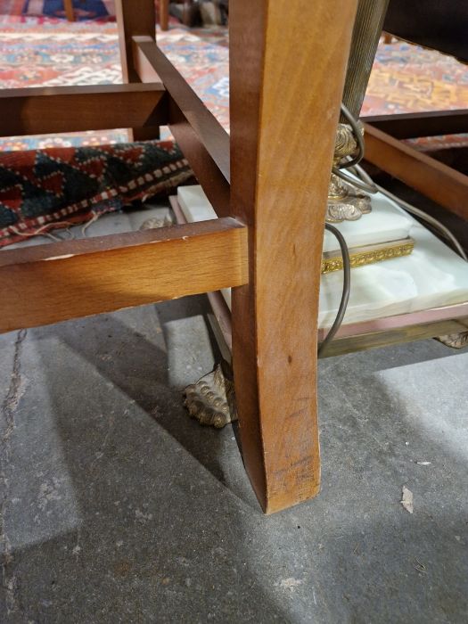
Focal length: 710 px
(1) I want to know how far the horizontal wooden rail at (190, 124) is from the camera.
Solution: 0.716m.
